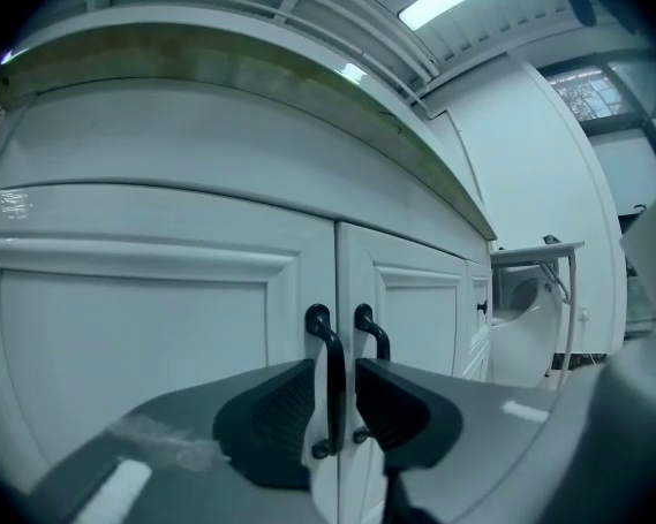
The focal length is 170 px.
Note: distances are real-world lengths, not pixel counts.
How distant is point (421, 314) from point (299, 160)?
0.624 feet

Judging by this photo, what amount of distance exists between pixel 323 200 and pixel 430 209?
169 millimetres

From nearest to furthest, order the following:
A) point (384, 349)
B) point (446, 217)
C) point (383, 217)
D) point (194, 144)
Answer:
point (194, 144)
point (384, 349)
point (383, 217)
point (446, 217)

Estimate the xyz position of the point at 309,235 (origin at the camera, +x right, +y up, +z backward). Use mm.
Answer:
(-12, 17, -112)

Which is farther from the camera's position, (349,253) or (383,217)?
(383,217)

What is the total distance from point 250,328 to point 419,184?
239mm

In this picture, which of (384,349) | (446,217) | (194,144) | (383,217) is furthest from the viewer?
(446,217)

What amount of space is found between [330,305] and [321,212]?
6.4cm

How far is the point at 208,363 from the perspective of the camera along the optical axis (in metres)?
0.080

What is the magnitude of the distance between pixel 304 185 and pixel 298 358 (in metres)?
0.113

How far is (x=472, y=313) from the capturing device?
29.2 cm

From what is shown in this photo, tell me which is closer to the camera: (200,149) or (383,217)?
(200,149)

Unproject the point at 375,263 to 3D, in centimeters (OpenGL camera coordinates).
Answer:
(3.7, -0.1, -13.5)

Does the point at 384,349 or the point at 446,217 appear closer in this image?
the point at 384,349

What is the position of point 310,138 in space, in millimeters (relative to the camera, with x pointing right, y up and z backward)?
(-13, 94, -117)

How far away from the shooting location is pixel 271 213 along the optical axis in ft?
0.322

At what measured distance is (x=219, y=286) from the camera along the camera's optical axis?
0.296ft

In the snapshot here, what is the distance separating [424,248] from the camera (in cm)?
18.5

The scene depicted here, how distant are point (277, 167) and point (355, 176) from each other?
0.066 metres

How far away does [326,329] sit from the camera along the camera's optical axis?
10.5cm

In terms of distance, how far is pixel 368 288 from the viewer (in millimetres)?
128

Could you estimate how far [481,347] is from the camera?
13.45 inches

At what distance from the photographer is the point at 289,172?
10.5cm
